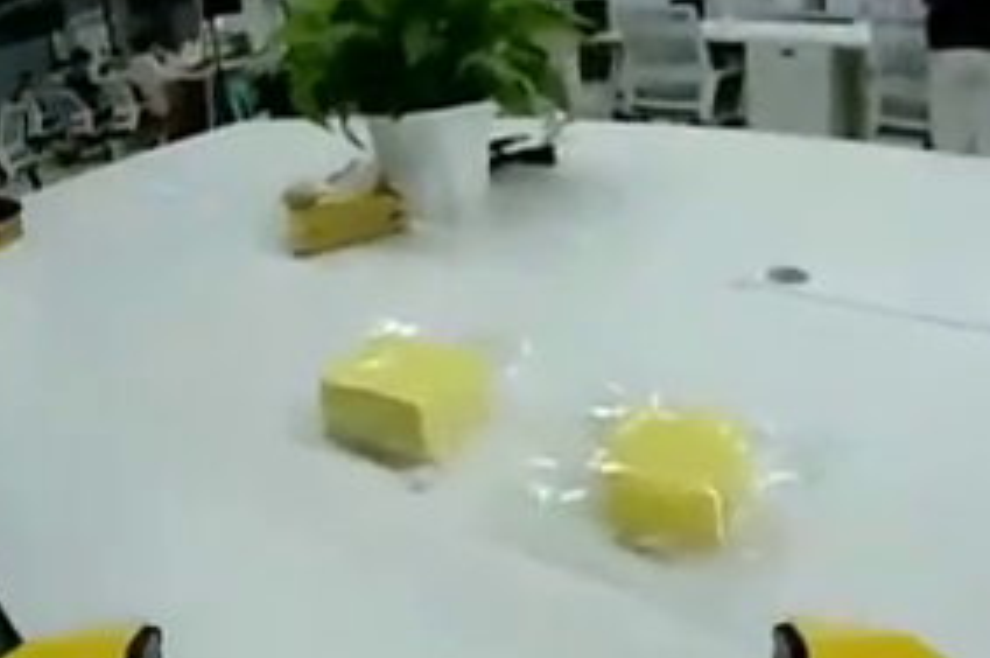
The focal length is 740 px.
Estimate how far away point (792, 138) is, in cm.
107.9
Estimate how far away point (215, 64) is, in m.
4.989
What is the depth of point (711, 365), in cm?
48.9
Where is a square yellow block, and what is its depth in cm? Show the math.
Position in the image: (404, 400)
Endpoints: (323, 400), (491, 400)
Size in the image = 491 − 323 = 168 px
Actual size ≈ 10.4 cm
Distance from the camera = focal length × actual size ÷ size in the image = 740 × 10.4 ÷ 168 = 45.8 cm
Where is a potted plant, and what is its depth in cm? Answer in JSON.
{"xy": [428, 43], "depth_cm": 76.2}
